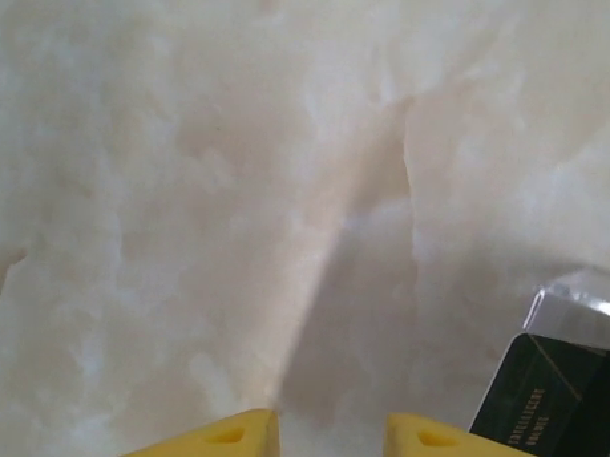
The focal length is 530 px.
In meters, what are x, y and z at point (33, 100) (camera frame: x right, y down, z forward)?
(-0.109, -0.051, 0.215)

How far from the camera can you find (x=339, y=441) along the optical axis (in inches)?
7.50

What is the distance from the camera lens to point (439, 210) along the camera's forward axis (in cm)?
17.2

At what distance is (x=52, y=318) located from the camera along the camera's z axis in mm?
224

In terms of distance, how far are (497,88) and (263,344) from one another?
0.396 ft

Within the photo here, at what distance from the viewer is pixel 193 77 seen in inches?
7.63

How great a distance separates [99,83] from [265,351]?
0.397 feet

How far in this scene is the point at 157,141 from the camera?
0.658 feet

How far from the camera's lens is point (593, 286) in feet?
0.53

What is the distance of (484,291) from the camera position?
0.557 ft

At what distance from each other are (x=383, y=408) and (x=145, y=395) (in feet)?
0.32

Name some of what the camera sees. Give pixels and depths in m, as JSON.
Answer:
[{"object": "credit cards", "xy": [562, 395], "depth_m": 0.117}]

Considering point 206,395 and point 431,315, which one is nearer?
point 431,315

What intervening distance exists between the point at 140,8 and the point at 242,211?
8.4cm

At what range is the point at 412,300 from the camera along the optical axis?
0.18 metres

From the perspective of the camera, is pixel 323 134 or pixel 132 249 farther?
pixel 132 249

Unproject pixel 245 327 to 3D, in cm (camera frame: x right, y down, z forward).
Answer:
(-2.2, 3.7, 19.7)

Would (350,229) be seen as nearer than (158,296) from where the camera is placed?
Yes
